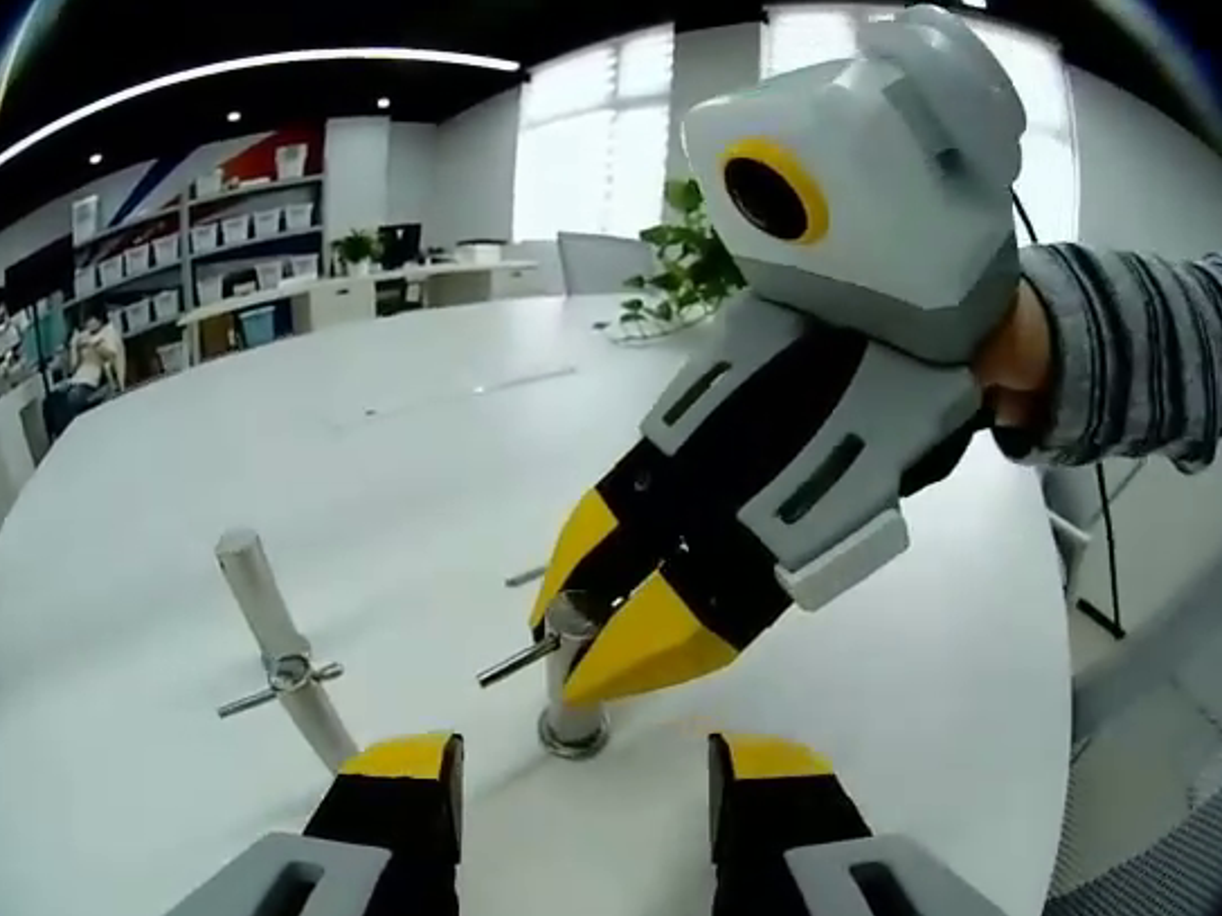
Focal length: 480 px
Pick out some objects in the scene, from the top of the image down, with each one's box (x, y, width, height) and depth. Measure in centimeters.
1. green potted plant: [594, 178, 151, 160]; 70.3 cm
2. storage bin: [284, 203, 29, 29]; 319.2 cm
3. storage bin: [252, 207, 29, 32]; 300.9 cm
4. computer monitor: [378, 223, 43, 47]; 276.7 cm
5. green potted plant: [333, 230, 47, 47]; 243.4 cm
6. storage bin: [196, 275, 27, 29]; 301.8 cm

